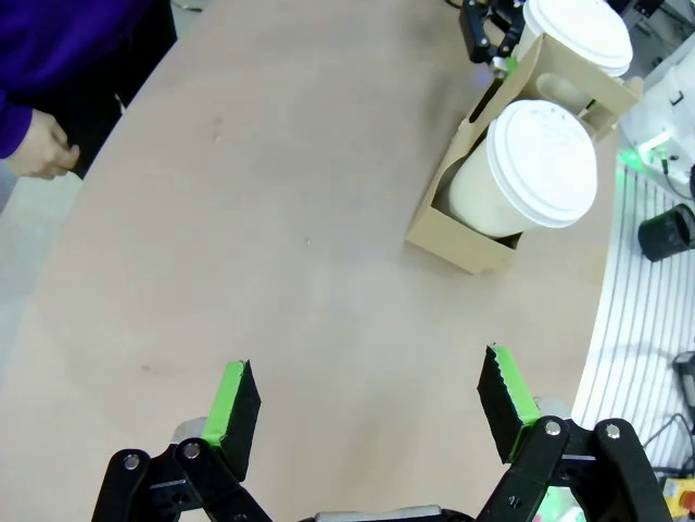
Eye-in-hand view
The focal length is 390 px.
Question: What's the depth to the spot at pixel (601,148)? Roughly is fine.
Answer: Measured from the camera, the spot at pixel (601,148) is 449 mm away.

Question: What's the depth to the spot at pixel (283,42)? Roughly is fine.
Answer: Measured from the camera, the spot at pixel (283,42) is 441 mm away.

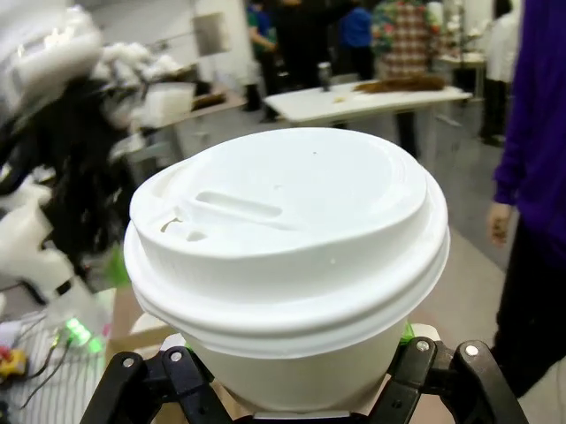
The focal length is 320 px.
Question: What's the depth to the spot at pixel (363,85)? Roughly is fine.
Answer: Measured from the camera, the spot at pixel (363,85) is 1937 mm away.

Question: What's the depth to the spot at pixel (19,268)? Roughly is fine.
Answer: Measured from the camera, the spot at pixel (19,268) is 538 mm away.

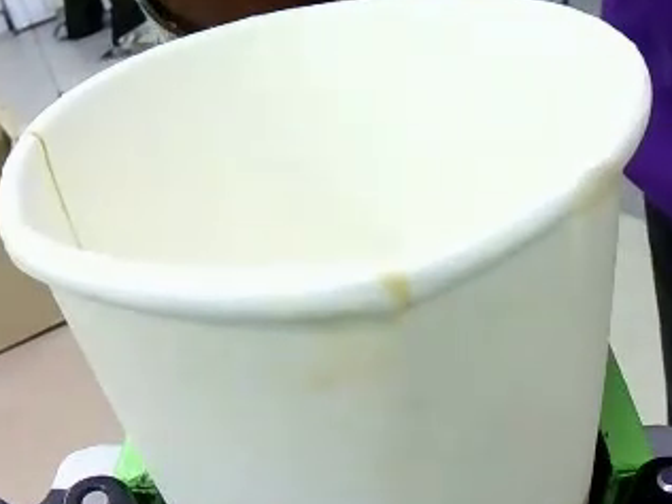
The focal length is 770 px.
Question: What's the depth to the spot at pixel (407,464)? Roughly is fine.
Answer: Measured from the camera, the spot at pixel (407,464) is 75 mm away.

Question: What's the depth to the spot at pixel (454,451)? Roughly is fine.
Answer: Measured from the camera, the spot at pixel (454,451) is 76 mm away.

